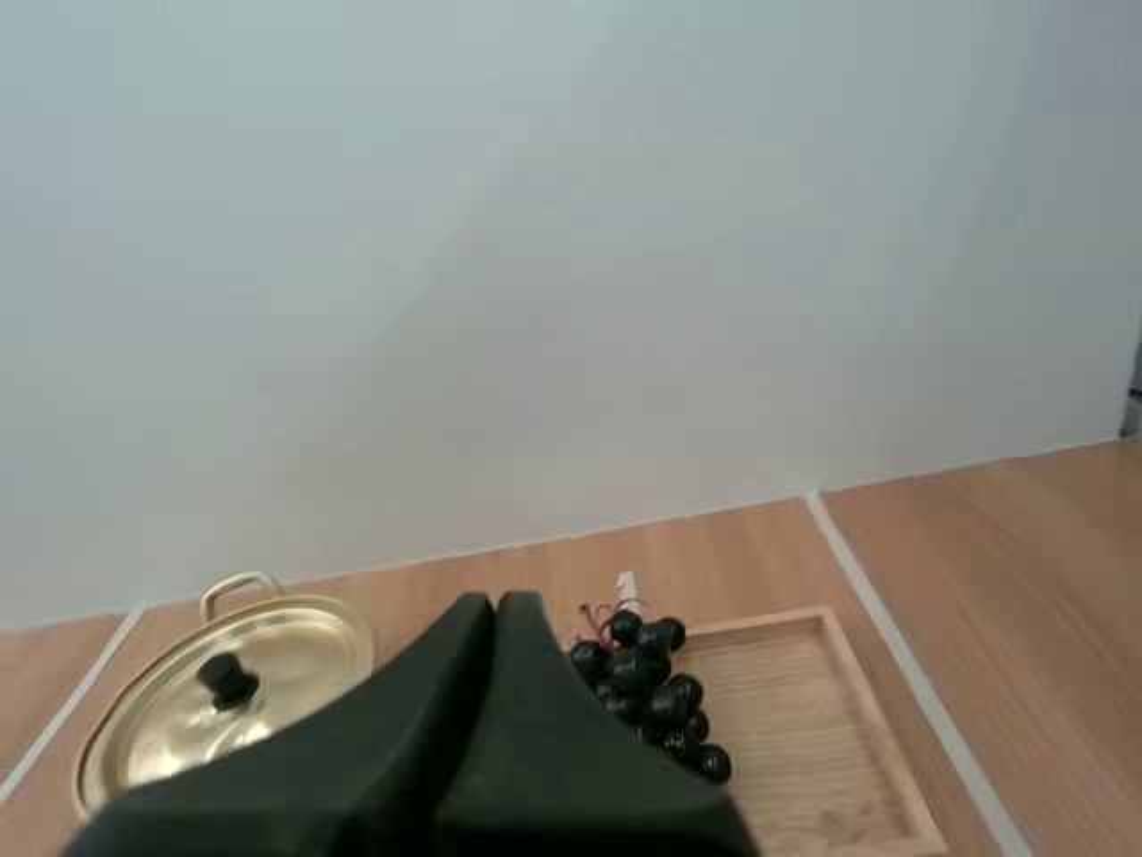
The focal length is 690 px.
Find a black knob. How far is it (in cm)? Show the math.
Pixel: (232, 686)
Opposite edges: (214, 655), (243, 703)
Size in the image = √((243 − 214)² + (703 − 655)²) = 56 px
True size ≈ 3.2 cm
Distance = focal length × true size ÷ size in the image = 690 × 3.2 ÷ 56 = 39.4 cm
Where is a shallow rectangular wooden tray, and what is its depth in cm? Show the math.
Pixel: (823, 786)
Opposite edges: (732, 782), (881, 713)
Size in the image = √((881 − 732)² + (782 − 713)²) = 164 px
True size ≈ 8.8 cm
Distance = focal length × true size ÷ size in the image = 690 × 8.8 ÷ 164 = 37.0 cm
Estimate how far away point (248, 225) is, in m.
0.459
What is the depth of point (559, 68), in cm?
41.5
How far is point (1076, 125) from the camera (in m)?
0.444
